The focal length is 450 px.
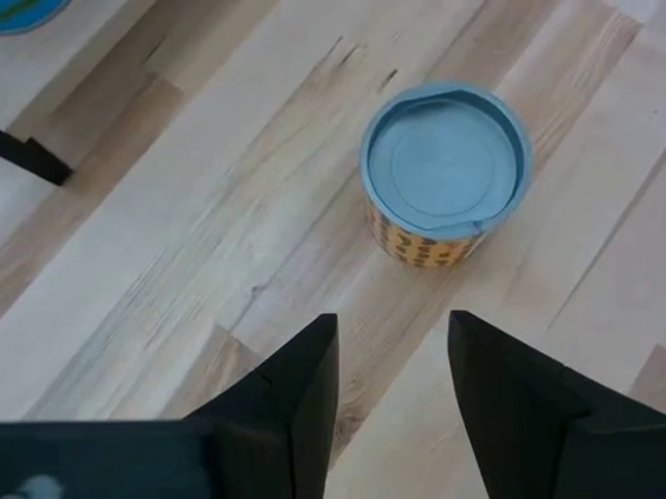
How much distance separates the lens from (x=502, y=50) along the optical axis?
0.242 metres

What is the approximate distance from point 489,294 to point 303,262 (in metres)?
0.092

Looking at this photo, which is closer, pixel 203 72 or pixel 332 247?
pixel 332 247

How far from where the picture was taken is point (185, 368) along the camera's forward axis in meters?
0.219

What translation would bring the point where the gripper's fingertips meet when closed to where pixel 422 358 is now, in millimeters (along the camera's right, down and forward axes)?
(28, 31, 100)

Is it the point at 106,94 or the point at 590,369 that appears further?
the point at 106,94

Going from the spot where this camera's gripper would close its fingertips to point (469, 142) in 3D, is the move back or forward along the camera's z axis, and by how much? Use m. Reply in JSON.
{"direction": "forward", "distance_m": 0.069}

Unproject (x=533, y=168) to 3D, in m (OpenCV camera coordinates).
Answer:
(0.103, -0.042, 0.227)

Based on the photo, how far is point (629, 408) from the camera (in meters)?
0.059

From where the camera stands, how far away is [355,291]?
0.220 m

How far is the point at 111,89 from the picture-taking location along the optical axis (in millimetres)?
259

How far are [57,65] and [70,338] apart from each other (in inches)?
5.13

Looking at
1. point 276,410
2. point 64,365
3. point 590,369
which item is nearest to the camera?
point 276,410

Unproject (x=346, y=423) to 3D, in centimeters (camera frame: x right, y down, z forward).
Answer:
(0.6, 8.0, 20.6)

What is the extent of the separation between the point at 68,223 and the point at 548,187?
25.0 centimetres

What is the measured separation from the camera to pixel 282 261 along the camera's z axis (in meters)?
0.227

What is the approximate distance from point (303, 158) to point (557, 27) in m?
0.158

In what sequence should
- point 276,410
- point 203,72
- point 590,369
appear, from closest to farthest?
point 276,410 → point 590,369 → point 203,72

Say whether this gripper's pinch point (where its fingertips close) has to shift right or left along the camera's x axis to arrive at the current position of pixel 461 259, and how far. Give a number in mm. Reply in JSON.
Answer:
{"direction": "right", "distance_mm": 47}

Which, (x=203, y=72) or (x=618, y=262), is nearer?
(x=618, y=262)

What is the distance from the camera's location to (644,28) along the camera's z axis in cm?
23.7

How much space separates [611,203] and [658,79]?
76mm

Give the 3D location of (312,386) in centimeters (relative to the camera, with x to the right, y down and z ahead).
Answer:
(-0.3, 2.2, 7.1)

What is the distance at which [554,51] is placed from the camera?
0.239 meters

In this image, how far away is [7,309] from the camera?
0.235 meters

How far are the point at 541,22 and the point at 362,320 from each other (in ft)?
0.629

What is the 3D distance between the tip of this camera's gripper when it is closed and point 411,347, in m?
0.108
